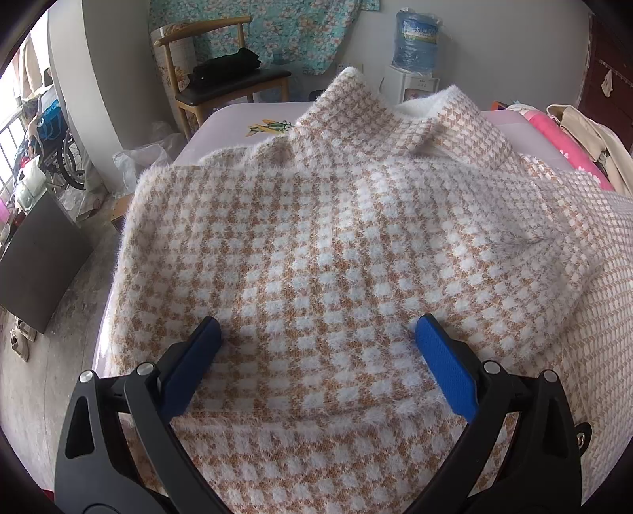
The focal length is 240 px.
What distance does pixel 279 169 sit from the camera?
170 millimetres

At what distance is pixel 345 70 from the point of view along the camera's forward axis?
21.0cm

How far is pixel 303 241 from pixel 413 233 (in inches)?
2.48

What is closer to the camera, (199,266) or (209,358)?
(209,358)

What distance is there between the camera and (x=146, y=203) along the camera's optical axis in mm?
138

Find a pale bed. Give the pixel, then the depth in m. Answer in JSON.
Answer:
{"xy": [237, 119], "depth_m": 0.277}

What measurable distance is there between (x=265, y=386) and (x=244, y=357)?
17 mm

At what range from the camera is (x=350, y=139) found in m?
0.195

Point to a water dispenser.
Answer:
[415,60]

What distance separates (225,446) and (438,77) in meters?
1.885

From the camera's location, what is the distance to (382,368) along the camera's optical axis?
0.307 feet

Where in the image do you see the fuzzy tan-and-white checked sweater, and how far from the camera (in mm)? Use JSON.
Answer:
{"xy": [335, 245], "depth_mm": 130}

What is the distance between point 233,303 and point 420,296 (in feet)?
0.314

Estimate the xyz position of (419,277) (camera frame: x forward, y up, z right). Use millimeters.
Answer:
(118, -13, 53)

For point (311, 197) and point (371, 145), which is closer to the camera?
point (311, 197)

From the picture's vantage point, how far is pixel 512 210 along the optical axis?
0.144 meters

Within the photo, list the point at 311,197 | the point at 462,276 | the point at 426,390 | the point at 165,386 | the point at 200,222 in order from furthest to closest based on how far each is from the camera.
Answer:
the point at 311,197 > the point at 200,222 > the point at 462,276 > the point at 426,390 > the point at 165,386

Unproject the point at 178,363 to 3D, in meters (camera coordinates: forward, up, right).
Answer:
(0.070, -0.040, -0.050)

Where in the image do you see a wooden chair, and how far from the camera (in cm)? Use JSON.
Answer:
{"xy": [241, 84], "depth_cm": 66.5}

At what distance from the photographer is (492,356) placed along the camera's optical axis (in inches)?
3.34

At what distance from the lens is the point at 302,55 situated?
1052 millimetres
